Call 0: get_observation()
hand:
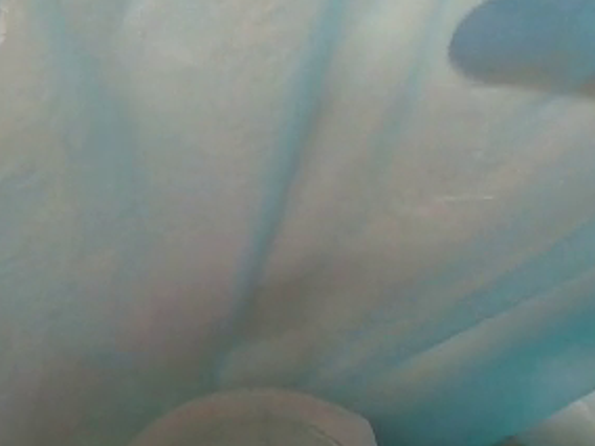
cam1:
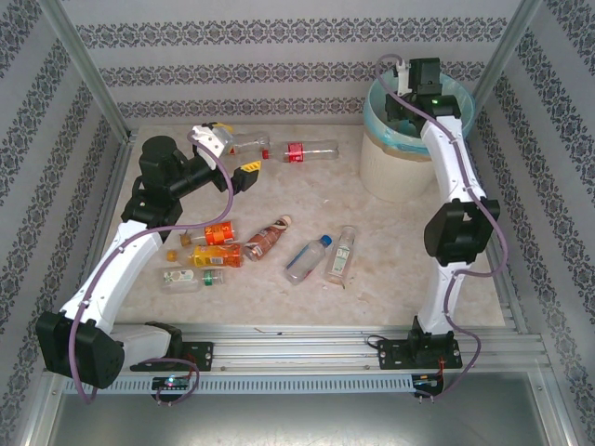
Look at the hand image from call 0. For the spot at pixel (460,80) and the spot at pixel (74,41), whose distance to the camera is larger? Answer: The spot at pixel (460,80)
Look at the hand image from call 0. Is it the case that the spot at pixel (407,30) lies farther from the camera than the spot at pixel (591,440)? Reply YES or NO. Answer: NO
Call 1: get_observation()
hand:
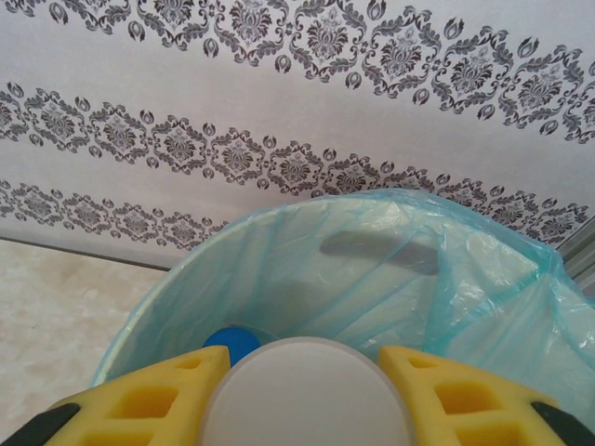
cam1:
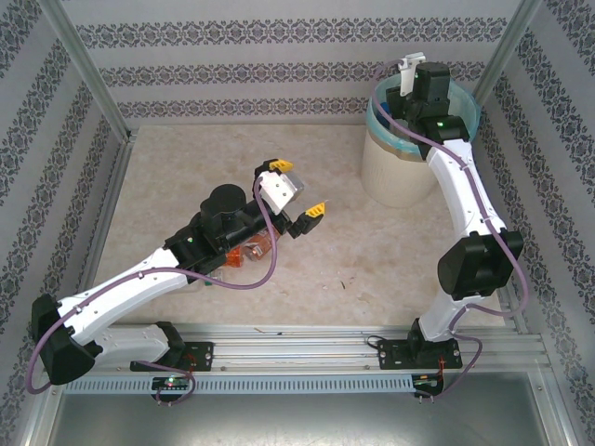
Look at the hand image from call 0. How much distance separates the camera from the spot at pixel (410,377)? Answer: About 0.214 meters
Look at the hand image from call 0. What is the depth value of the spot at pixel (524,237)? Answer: About 0.177 meters
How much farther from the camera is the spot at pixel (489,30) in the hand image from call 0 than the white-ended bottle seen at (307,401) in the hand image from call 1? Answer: 0.072 meters
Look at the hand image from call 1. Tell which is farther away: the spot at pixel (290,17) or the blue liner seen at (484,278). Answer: The spot at pixel (290,17)
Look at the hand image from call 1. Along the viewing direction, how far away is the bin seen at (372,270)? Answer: About 0.266 meters
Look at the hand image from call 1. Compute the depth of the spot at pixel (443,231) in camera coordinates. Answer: About 0.230 meters
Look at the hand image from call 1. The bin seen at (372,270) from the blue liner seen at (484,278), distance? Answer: About 0.073 meters
